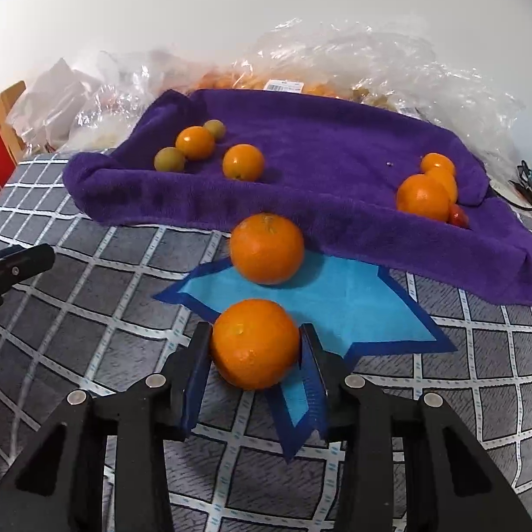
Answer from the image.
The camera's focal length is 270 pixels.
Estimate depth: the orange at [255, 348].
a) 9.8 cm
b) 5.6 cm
a) 9.8 cm
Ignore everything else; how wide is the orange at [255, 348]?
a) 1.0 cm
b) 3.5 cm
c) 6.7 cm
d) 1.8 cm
b) 3.5 cm
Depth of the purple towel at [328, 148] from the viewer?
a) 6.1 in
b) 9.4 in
b) 9.4 in
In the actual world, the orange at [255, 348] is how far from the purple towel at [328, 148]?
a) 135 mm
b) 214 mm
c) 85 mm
b) 214 mm
